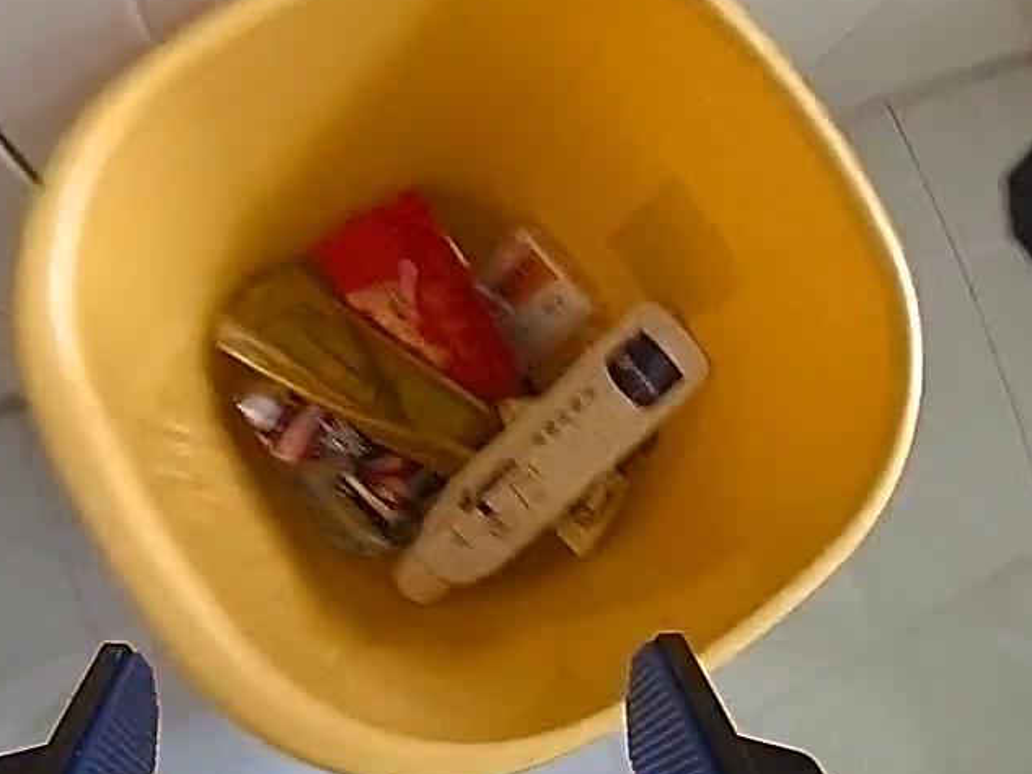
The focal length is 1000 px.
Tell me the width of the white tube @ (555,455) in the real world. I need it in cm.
4.2 cm
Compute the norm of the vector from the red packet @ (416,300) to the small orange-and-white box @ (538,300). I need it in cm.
5.6 cm
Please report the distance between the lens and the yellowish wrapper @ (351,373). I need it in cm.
41.7 cm
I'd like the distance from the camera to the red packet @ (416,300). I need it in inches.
16.9 in
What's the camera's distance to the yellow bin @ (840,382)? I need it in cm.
27.3 cm
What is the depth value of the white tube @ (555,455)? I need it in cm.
40.6 cm
